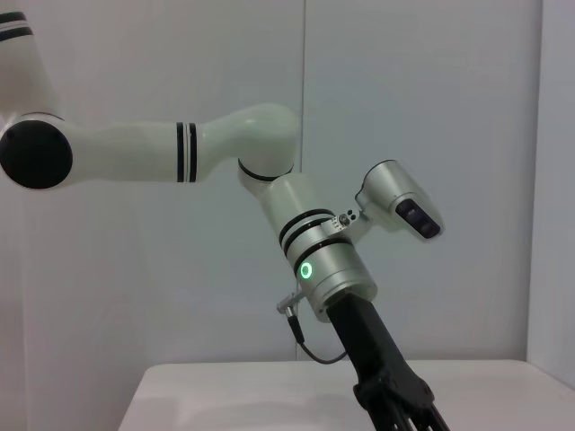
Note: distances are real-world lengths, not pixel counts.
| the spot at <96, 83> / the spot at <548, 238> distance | 68 centimeters. |
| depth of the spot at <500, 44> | 79 centimeters. |
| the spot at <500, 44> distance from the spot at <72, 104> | 60 centimeters. |
